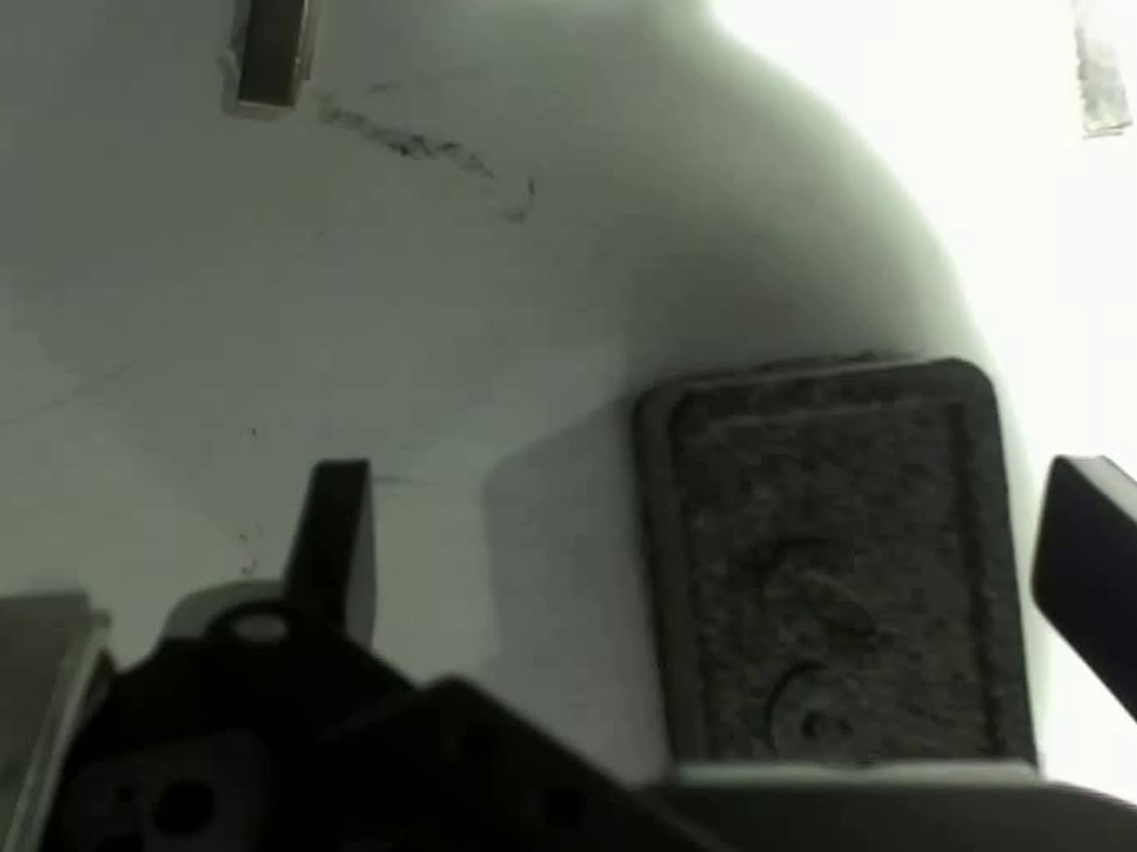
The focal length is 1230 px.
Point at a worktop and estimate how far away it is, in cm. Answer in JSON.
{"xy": [178, 324], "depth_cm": 20.7}
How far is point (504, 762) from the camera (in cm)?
8.8
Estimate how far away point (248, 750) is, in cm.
11.2
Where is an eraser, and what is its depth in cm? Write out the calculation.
Position in the image: (836, 527)
Endpoints: (649, 591), (1011, 553)
Size in the image = √((1011 − 649)² + (591 − 553)²) = 364 px
Actual size ≈ 5.2 cm
Depth = focal length × actual size ÷ size in the image = 1230 × 5.2 ÷ 364 = 17.6 cm
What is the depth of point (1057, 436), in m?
0.206
